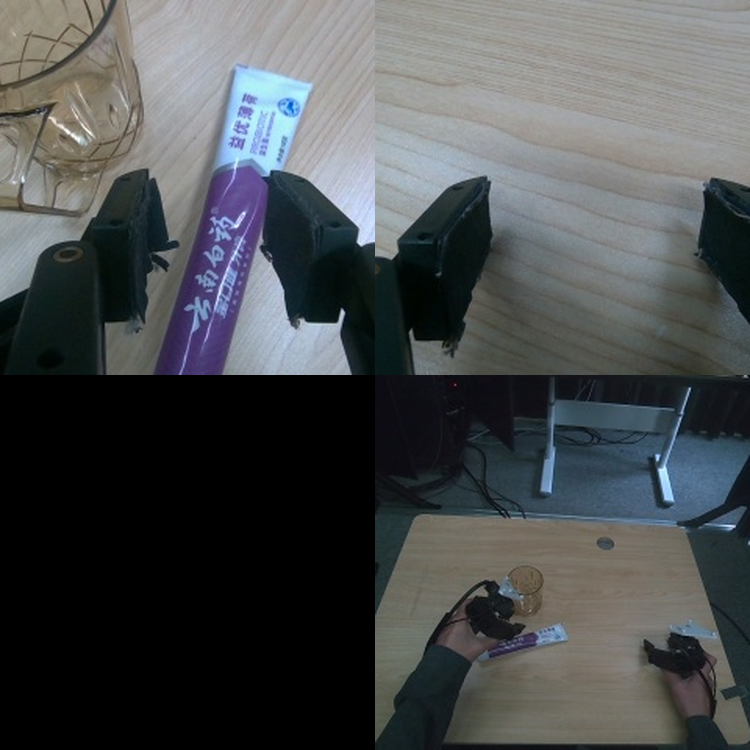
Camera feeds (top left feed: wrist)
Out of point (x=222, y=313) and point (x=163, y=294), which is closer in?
point (x=222, y=313)
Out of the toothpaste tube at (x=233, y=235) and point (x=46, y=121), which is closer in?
point (x=46, y=121)
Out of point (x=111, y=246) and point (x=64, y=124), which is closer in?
point (x=111, y=246)
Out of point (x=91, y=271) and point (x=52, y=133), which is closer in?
point (x=91, y=271)
